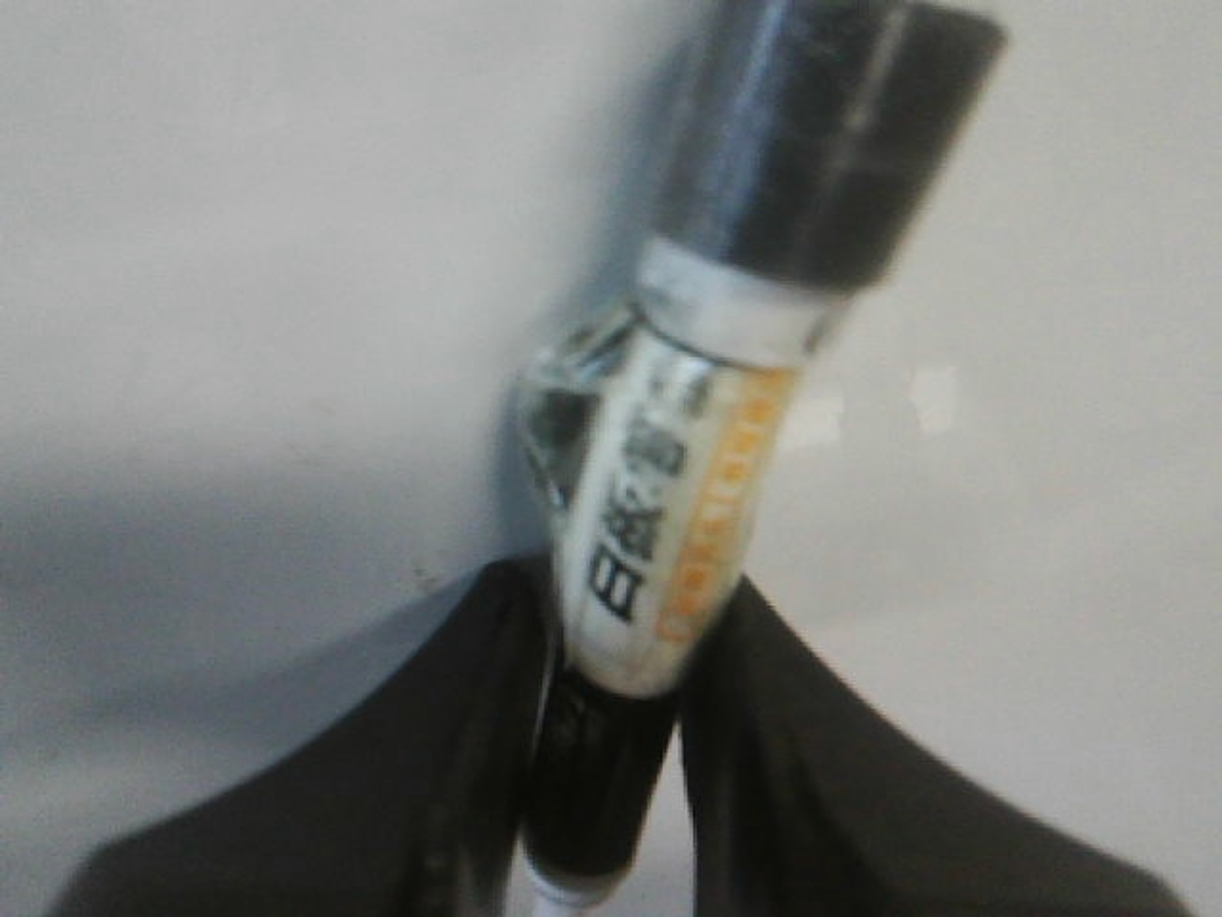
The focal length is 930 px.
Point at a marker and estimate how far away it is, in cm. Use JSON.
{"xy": [821, 109], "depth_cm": 8.1}
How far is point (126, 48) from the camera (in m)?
0.081
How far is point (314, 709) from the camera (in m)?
0.129
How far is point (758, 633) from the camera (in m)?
0.095
